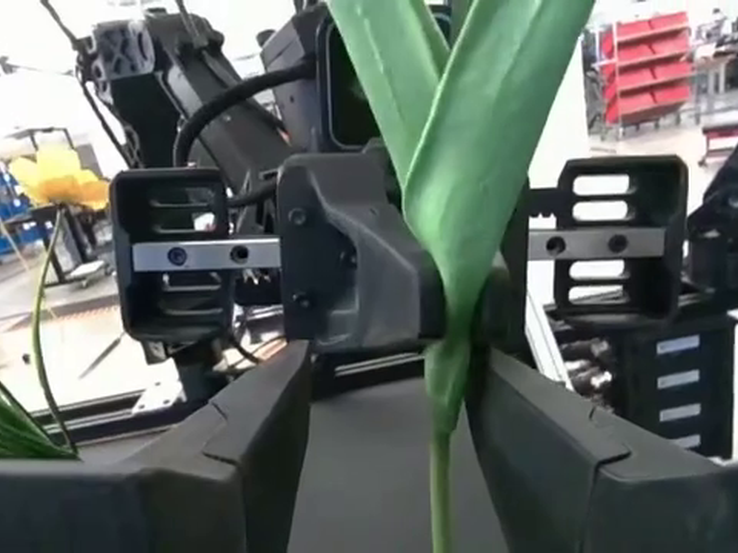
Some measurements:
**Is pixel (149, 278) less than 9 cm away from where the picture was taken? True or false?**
false

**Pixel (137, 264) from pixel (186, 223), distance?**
2.0 cm

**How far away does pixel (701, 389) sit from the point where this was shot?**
58.0 cm

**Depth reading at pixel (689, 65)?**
451.3 cm

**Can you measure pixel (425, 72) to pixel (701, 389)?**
63.1 cm

